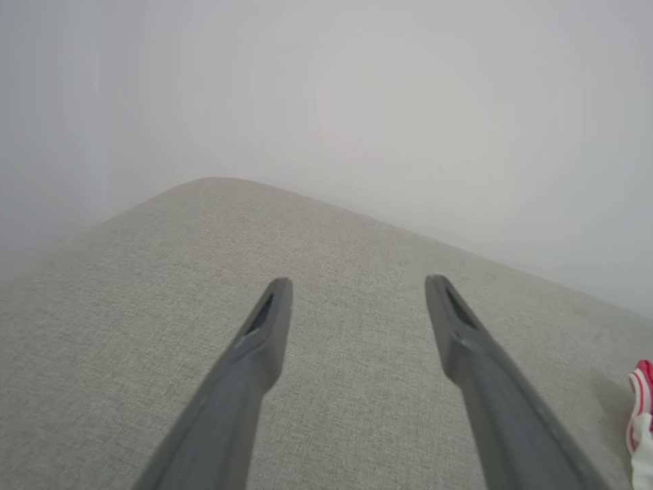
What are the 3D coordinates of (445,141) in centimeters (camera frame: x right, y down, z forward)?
(21.1, -18.5, 57.4)

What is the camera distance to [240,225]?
1.315ft

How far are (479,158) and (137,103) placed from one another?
26.34 inches

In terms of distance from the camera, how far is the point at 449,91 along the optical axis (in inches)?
20.83

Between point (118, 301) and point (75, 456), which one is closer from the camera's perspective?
point (75, 456)

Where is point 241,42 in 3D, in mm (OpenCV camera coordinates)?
(-145, -349, 576)

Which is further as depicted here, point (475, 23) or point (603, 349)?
point (475, 23)

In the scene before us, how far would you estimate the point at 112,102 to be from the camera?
696mm

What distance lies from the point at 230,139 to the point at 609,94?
0.67 metres

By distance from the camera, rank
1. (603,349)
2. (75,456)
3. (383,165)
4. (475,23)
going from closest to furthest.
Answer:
(75,456) < (603,349) < (475,23) < (383,165)

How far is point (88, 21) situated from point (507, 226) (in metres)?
0.88

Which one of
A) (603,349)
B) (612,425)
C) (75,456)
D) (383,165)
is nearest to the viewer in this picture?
(75,456)

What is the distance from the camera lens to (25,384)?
0.21m

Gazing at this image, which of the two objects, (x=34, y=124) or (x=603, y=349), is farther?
(x=34, y=124)

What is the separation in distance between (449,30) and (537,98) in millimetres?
179

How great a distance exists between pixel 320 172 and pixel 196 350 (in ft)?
1.55

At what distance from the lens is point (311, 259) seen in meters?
0.36

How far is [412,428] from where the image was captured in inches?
8.78

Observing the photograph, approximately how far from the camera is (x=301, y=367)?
246mm

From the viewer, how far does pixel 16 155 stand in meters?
0.67

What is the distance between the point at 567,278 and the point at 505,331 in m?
0.46

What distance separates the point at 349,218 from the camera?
475mm

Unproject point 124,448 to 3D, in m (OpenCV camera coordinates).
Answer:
(-0.107, 0.108, 0.188)
